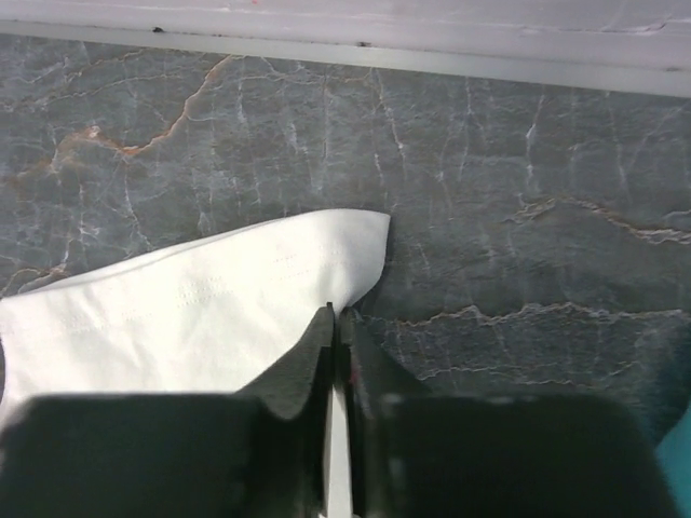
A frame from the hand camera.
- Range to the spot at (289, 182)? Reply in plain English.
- The spot at (289, 182) sits about 166 mm away.
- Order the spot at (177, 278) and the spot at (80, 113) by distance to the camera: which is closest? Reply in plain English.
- The spot at (177, 278) is nearer the lens.
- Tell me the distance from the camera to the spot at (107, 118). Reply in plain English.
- Roughly 196 mm.
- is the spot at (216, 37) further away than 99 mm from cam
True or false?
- true
